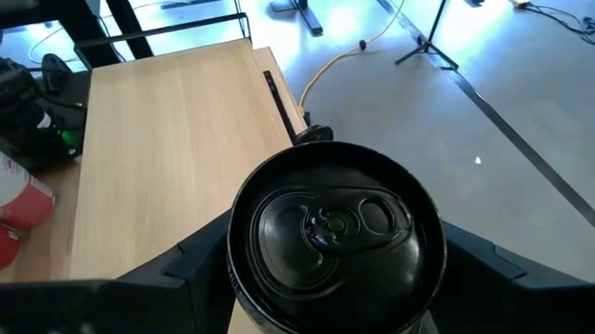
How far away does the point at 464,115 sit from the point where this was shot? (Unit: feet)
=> Roughly 5.6 ft from the viewpoint.
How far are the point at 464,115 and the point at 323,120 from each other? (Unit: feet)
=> My estimate is 2.6 ft.
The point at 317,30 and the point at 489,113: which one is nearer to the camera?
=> The point at 489,113 is the nearer one.
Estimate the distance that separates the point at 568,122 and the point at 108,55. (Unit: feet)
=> About 7.2 ft.
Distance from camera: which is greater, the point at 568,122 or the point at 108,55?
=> Looks like the point at 568,122.
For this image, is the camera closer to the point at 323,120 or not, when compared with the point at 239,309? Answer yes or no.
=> No
